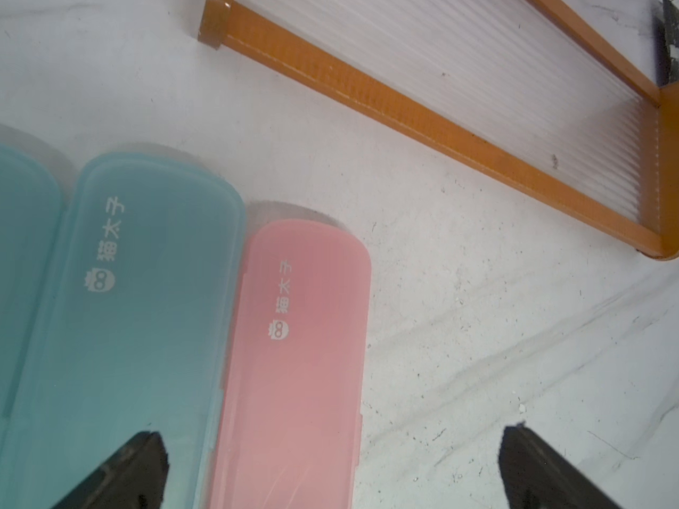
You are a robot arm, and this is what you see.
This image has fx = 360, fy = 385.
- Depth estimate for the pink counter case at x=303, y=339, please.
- about 18.8 centimetres
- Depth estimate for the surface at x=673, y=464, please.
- about 43.1 centimetres
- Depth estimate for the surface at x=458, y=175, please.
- about 27.7 centimetres
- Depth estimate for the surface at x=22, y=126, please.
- about 14.4 centimetres
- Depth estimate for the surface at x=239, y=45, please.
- about 17.6 centimetres
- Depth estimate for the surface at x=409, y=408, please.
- about 23.9 centimetres
